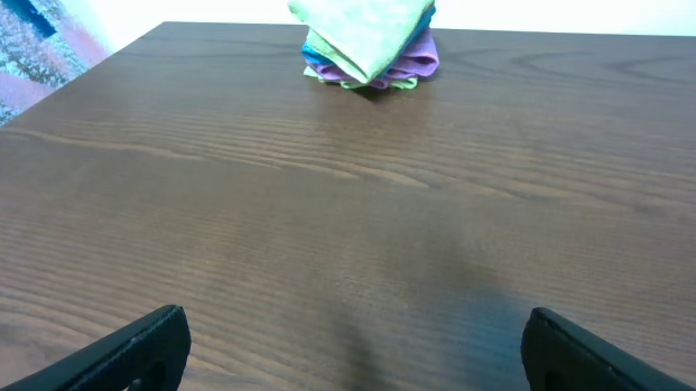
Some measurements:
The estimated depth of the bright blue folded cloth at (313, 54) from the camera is 42.4 cm.
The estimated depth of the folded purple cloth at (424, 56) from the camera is 42.2 cm.
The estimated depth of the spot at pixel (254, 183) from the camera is 33.7 cm.
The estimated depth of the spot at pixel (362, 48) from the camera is 36.4 cm.
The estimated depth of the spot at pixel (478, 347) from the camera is 21.9 cm.
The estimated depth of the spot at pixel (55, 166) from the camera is 37.9 cm.
